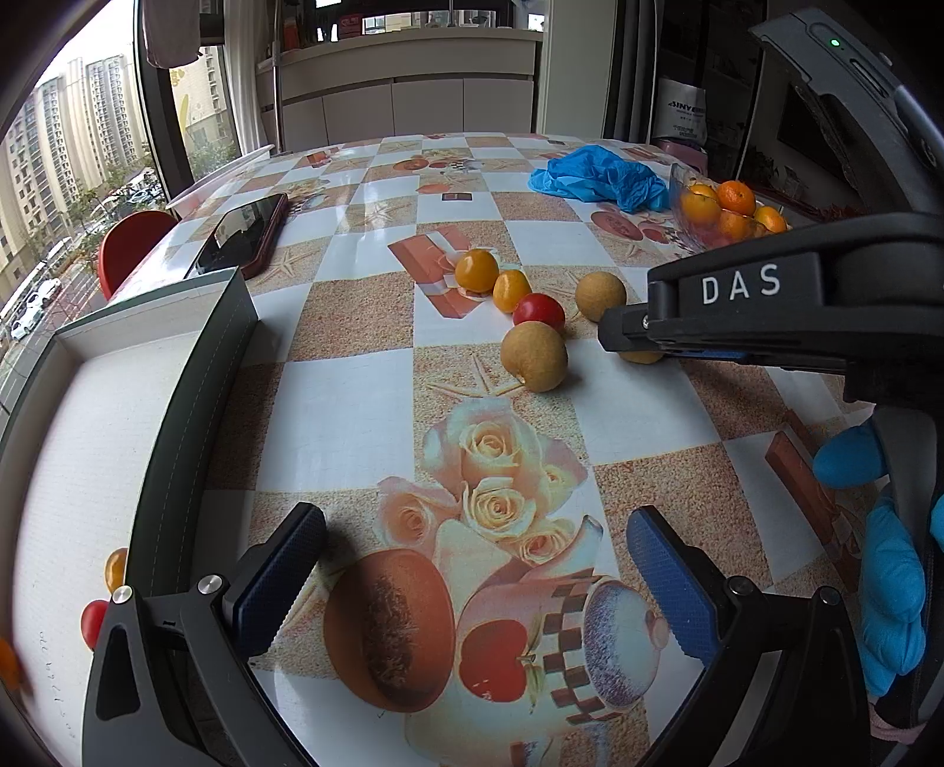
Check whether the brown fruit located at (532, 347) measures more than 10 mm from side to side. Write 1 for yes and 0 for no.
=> 1
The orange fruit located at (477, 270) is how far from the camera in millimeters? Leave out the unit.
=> 176
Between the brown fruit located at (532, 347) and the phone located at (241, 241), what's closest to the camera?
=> brown fruit
